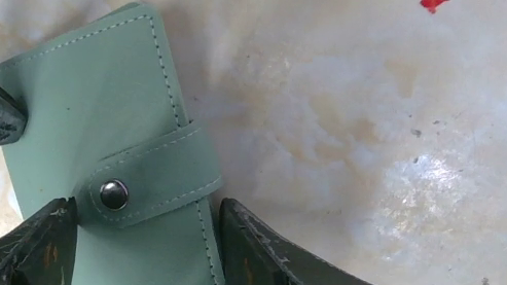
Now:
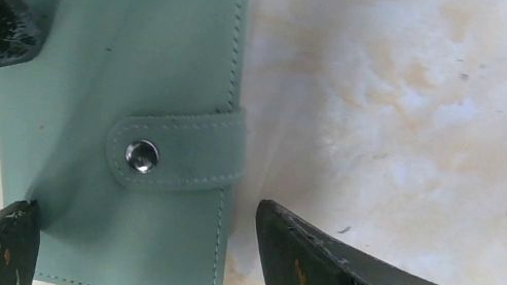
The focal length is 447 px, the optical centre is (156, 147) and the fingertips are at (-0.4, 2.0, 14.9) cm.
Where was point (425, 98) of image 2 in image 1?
[376, 154]
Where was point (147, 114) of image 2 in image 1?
[109, 155]
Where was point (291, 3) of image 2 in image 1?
[235, 61]
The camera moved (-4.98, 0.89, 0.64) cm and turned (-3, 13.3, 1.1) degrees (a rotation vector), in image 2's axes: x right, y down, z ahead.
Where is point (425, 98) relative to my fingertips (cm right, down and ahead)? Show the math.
Match in image 1: (376, 154)
Lens distortion: small
Corrected for the turn = (376, 154) rotated by (3, -13.3, -1.1) degrees = (258, 128)
Parallax in x = 258 - 425 = -167 px
Pixels from centre = 258 - 156 = 102 px
Depth = (focal length * move right - pixels from centre * move ahead) / parallax = (447 * (-4.98) - 102 * 0.64) / (-167) = (-2226.06 - 65.28) / (-167) = -2291.34 / (-167) = 13.7 cm
Right of the camera = (x - centre x) * depth / focal length = (425 - 156) * 13.7 / 447 = 8.2 cm
Down from the camera = (y - centre y) * depth / focal length = (98 - 147) * 13.7 / 447 = -1.5 cm
From the fingertips = (right, down, depth) - fingertips = (8.2, -1.5, 13.7) - (-0.4, 2.0, 14.9) = (8.6, -3.5, -1.2) cm
Is that point where the fingertips would close? no
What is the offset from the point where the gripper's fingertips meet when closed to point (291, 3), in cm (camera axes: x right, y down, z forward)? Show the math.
Match in image 1: (235, 61)
Lens distortion: small
Corrected for the turn = (235, 61) rotated by (3, -13.3, -1.1) degrees = (129, 37)
Parallax in x = 129 - 291 = -162 px
Pixels from centre = 129 - 156 = -27 px
Depth = (focal length * move right - pixels from centre * move ahead) / parallax = (447 * (-4.98) - (-27) * 0.64) / (-162) = (-2226.06 - (-17.28)) / (-162) = -2208.78 / (-162) = 13.6 cm
Right of the camera = (x - centre x) * depth / focal length = (291 - 156) * 13.6 / 447 = 4.1 cm
Down from the camera = (y - centre y) * depth / focal length = (3 - 147) * 13.6 / 447 = -4.4 cm
From the fingertips = (right, down, depth) - fingertips = (4.1, -4.4, 13.6) - (-0.4, 2.0, 14.9) = (4.5, -6.4, -1.3) cm
Is that point where the fingertips would close? no
